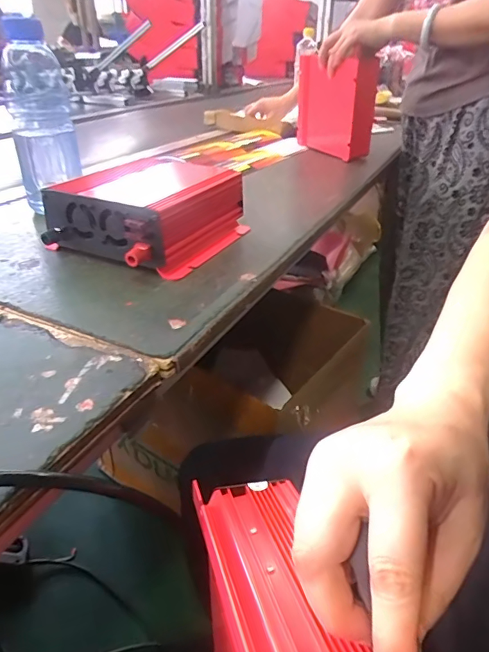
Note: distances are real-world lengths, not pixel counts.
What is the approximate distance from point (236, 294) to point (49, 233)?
0.192m

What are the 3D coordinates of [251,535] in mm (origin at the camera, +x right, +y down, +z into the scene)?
(4, 121, 272)

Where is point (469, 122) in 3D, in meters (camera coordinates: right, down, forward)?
(0.385, -0.348, 0.809)

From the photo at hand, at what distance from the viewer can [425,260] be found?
0.917 m

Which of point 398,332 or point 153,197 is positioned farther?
point 398,332

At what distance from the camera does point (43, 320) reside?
375mm

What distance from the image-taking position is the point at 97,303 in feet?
1.309

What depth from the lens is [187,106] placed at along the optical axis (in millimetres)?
1456

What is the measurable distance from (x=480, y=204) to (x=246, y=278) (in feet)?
1.982

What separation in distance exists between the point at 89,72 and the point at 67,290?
4.083 feet

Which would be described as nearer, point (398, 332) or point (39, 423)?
point (39, 423)

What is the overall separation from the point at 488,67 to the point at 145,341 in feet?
2.541

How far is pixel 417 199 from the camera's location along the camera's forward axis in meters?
0.918

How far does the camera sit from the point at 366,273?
1817 mm

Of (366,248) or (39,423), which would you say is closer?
(39,423)

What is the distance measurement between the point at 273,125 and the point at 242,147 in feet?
0.600

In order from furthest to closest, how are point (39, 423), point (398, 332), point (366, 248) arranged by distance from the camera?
point (366, 248), point (398, 332), point (39, 423)

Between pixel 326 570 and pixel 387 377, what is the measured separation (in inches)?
36.73

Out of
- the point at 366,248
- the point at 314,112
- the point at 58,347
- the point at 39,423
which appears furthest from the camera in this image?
the point at 366,248

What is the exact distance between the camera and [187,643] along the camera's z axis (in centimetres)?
80.5

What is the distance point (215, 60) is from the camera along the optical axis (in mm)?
1697

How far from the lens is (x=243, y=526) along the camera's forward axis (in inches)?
10.99

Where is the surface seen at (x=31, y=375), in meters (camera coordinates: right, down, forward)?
(-0.142, 0.033, 0.314)
